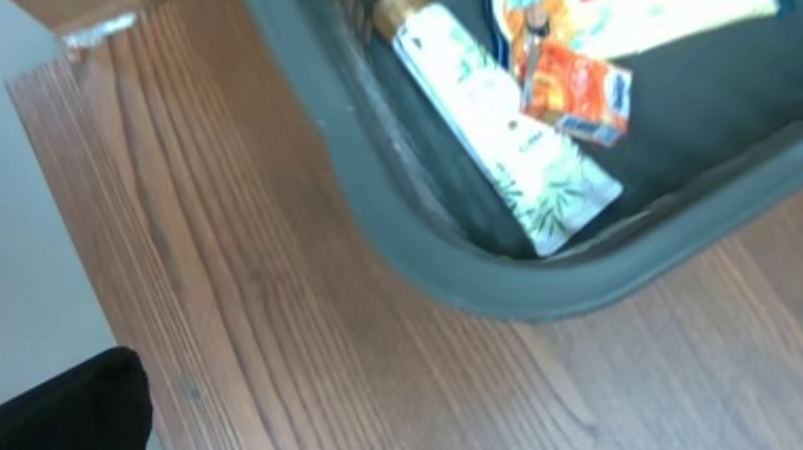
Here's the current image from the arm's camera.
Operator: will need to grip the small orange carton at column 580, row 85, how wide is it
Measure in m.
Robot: About 0.072 m across.
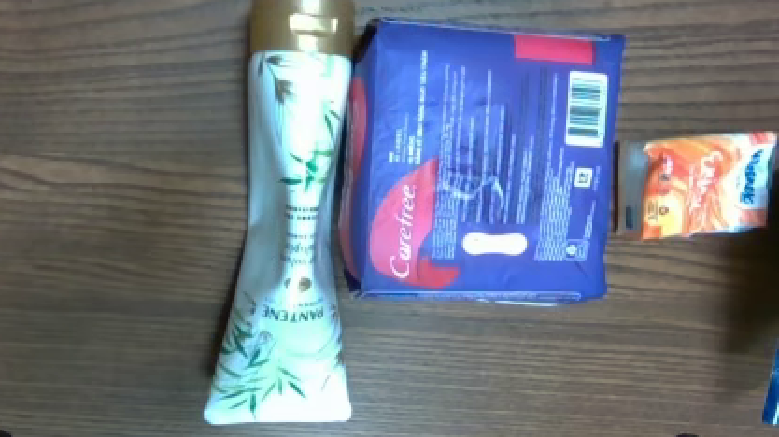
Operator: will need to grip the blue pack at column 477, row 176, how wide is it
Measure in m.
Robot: About 0.121 m across.
